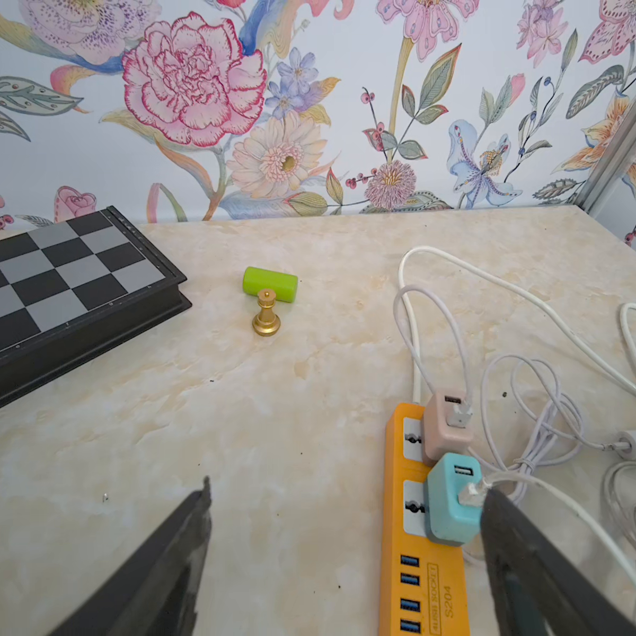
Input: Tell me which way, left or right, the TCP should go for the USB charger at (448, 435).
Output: right
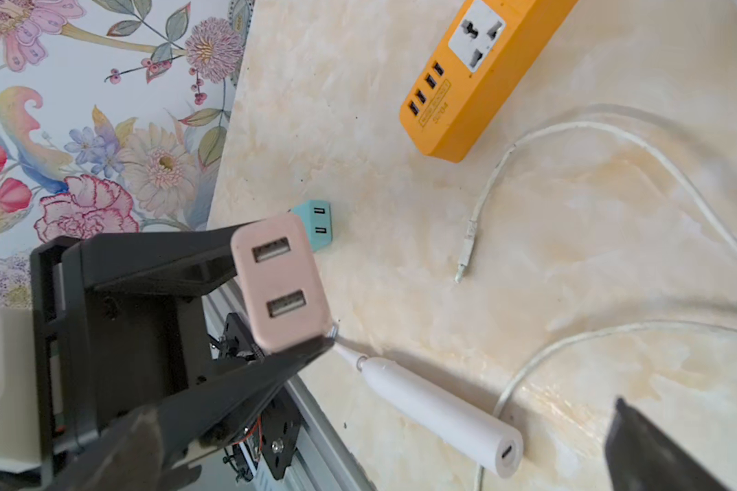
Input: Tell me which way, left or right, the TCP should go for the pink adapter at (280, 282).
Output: left
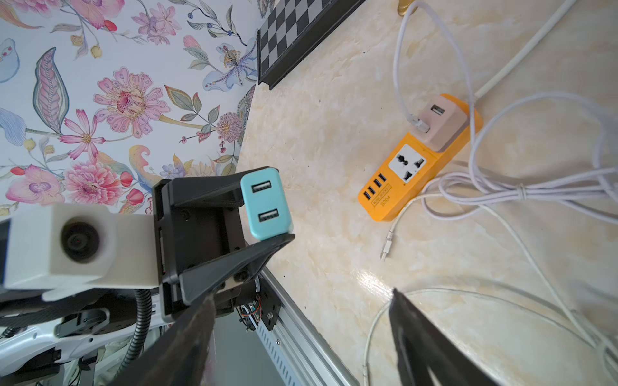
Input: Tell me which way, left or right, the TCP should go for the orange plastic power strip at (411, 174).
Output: right
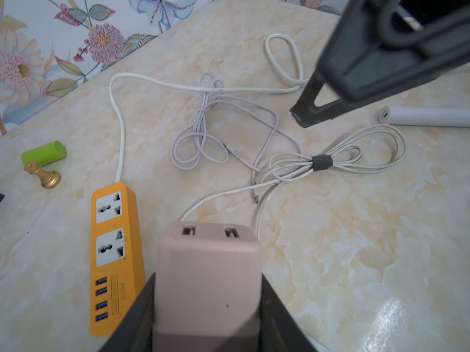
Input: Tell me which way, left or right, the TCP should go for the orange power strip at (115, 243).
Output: left
